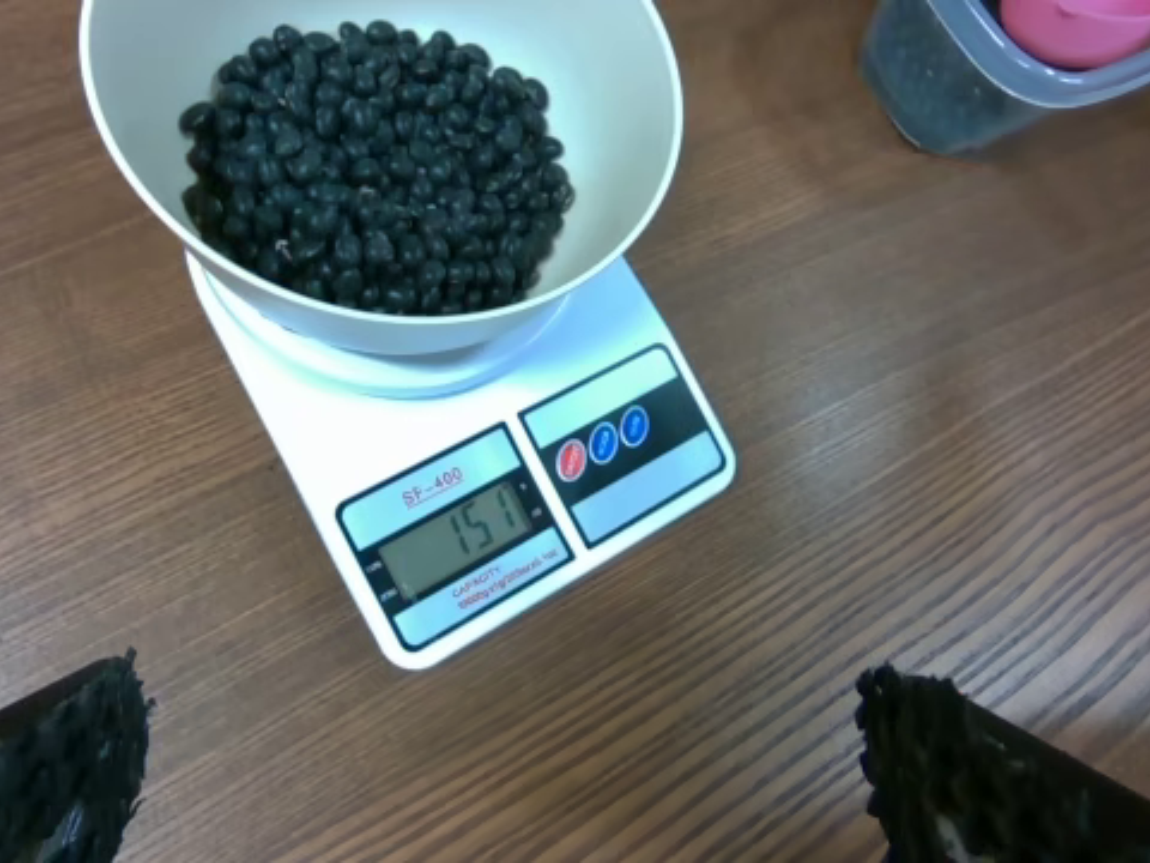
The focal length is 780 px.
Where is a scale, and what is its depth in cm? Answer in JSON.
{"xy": [492, 459], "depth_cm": 27.5}
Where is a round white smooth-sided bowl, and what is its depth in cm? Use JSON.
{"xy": [588, 46], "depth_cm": 26.9}
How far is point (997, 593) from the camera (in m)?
0.33
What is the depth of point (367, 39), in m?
0.28
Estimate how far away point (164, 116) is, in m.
0.24
